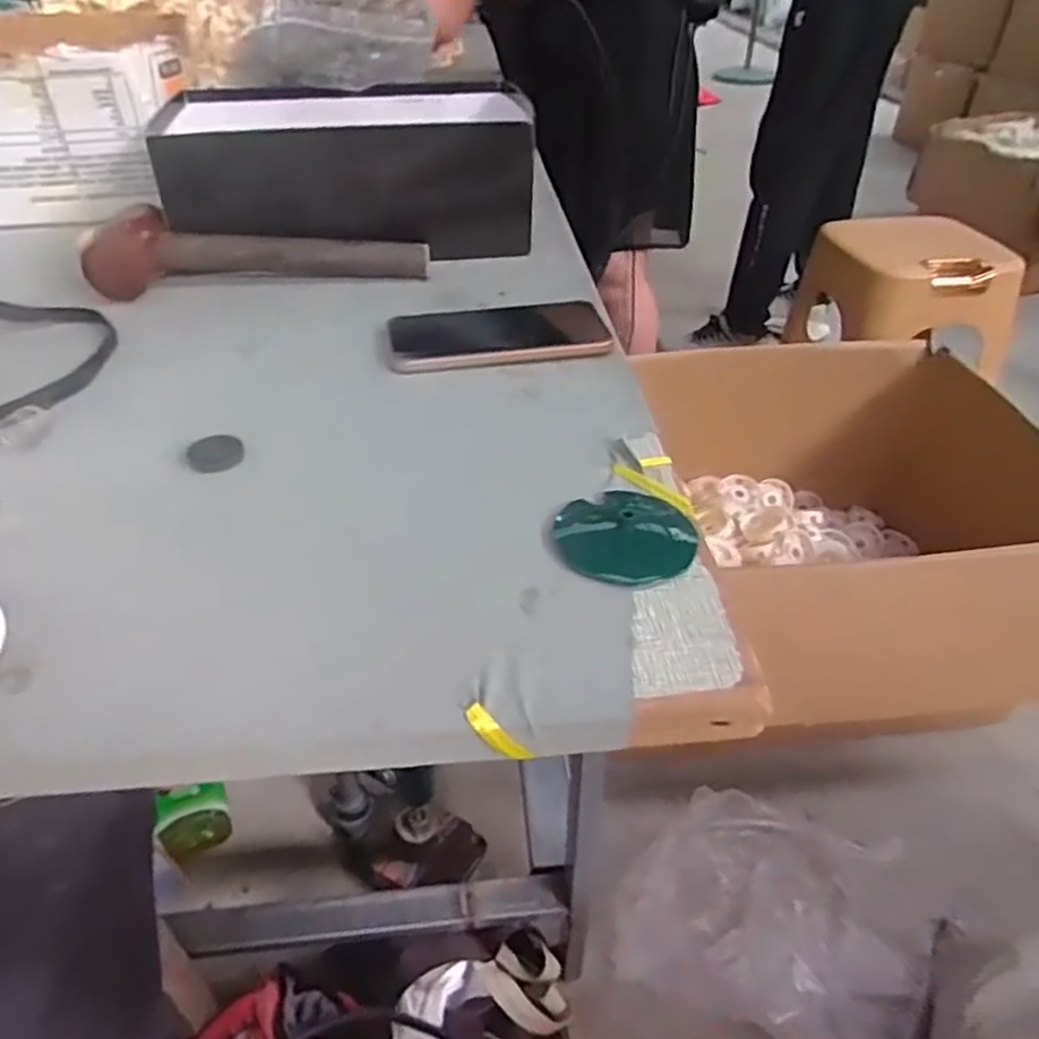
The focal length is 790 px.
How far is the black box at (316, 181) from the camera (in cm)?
75.5
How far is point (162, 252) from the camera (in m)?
0.648
